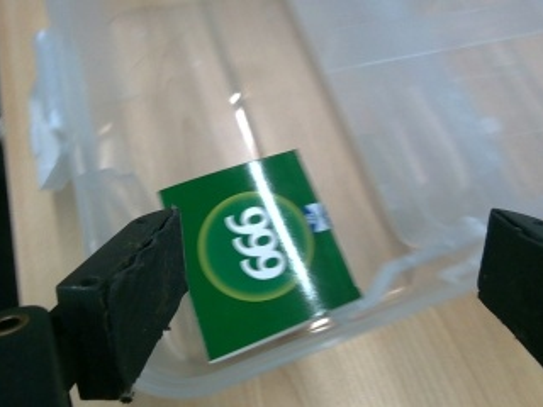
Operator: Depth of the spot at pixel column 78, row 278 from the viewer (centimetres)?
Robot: 6.6 centimetres
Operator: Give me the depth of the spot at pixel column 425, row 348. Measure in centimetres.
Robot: 24.4 centimetres
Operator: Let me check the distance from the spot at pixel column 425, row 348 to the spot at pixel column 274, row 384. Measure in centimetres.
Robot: 10.5 centimetres
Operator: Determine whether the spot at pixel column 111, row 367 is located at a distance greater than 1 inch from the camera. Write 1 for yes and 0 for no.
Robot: 1
